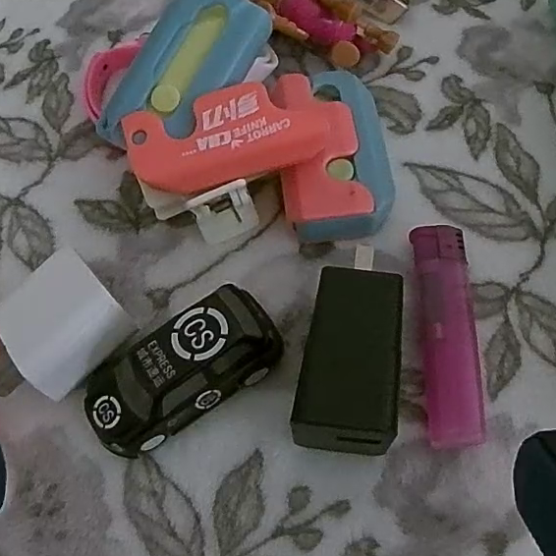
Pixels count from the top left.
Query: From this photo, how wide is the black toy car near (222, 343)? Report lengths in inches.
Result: 1.3 inches
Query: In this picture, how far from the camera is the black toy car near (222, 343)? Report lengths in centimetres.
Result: 19.1 centimetres
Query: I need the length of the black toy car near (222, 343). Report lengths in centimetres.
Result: 7.2 centimetres
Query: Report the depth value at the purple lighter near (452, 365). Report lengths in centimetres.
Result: 19.5 centimetres
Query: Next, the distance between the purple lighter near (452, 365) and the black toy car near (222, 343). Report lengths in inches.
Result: 3.0 inches
